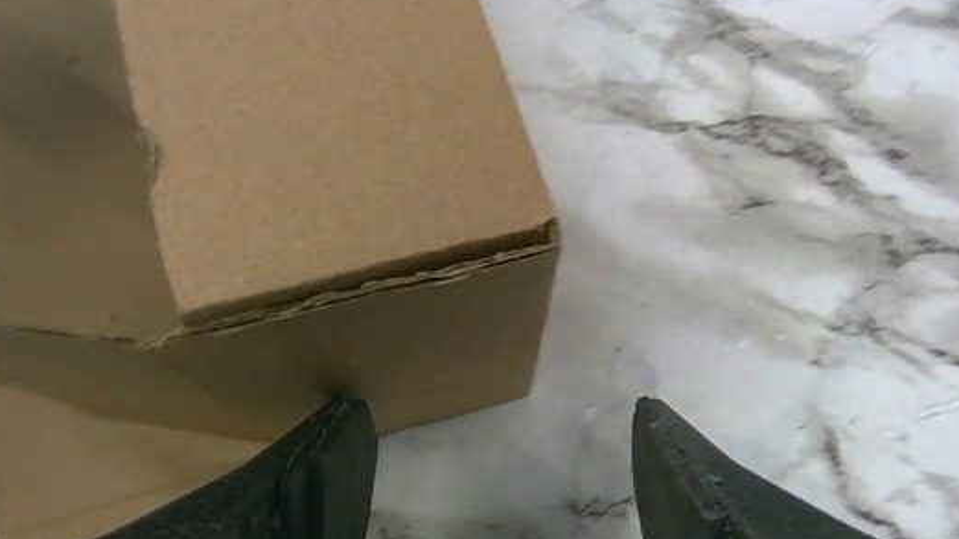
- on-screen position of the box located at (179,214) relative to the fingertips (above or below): above
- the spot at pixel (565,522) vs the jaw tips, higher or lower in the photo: lower
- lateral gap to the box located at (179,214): left 4.0 centimetres
